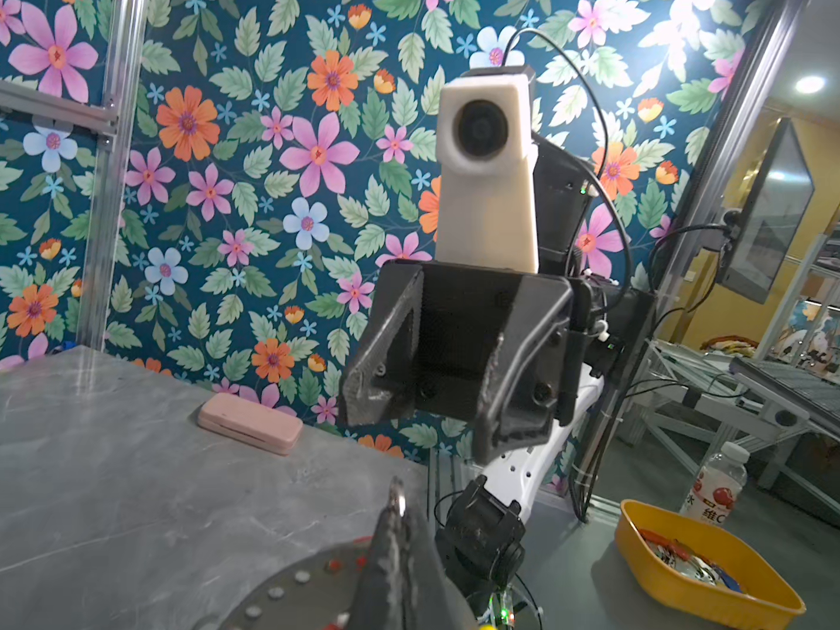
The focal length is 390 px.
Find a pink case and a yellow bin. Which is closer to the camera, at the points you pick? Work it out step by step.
Pink case: pixel (246, 422), depth ≈ 65.2 cm
Yellow bin: pixel (761, 610), depth ≈ 56.3 cm
Compare the depths: 56.3 < 65.2
Answer: yellow bin
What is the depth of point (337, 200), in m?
0.725
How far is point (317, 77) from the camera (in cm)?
68.3
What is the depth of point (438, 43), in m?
0.656
